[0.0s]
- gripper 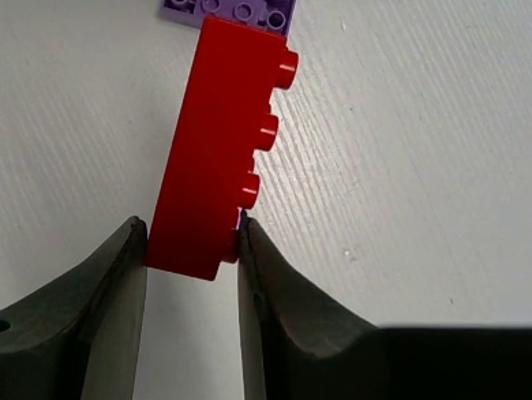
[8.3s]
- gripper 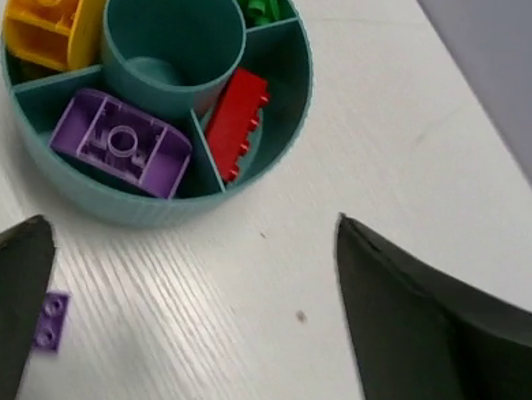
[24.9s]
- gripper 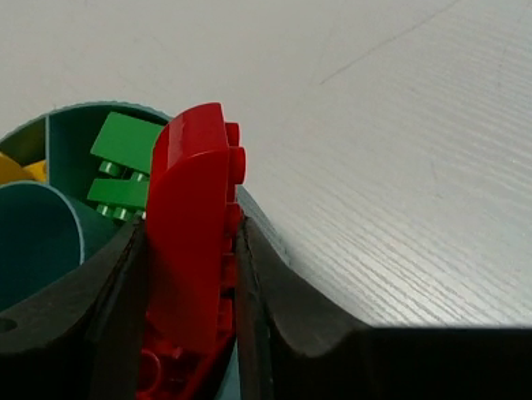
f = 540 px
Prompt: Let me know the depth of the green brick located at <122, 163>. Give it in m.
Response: 0.199 metres

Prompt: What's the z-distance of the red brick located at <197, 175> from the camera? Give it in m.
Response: 0.123 metres

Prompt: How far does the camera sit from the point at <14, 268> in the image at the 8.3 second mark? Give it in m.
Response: 0.110 metres

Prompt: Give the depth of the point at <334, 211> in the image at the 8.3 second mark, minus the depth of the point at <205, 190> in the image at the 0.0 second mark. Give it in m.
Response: 0.236 metres

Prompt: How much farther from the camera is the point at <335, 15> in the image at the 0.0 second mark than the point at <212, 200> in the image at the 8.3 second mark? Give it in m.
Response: 0.043 metres

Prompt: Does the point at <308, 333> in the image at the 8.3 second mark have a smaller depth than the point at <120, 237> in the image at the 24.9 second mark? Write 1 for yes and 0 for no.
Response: 0

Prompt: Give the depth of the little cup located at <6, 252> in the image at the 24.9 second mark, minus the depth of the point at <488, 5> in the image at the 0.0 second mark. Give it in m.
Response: -0.103 metres

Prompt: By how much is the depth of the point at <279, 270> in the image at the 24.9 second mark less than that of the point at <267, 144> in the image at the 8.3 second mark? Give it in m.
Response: 0.189 metres

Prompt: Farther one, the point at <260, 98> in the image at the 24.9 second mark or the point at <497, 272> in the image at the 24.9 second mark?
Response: The point at <260, 98> in the image at the 24.9 second mark

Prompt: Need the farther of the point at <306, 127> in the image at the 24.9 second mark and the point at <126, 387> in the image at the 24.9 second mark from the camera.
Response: The point at <306, 127> in the image at the 24.9 second mark

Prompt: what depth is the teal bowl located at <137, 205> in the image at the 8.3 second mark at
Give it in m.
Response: 0.237 metres

